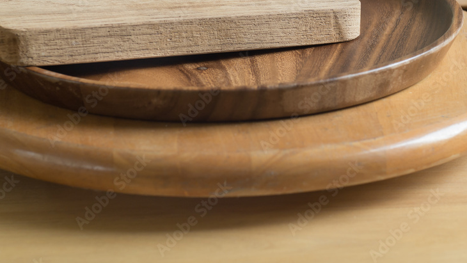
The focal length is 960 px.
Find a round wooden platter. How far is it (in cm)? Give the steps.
Pixel: (272, 73)
Endpoints: (6, 80), (460, 25)
Size in pixels = √((460 − 6)² + (80 − 25)²) = 457 px
Physical size ≈ 24.0 cm
Depth = focal length × physical size / size in pixels = 960 × 24.0 / 457 = 50.4 cm
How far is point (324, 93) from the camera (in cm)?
47.3
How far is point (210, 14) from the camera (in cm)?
50.8
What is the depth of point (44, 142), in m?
0.468
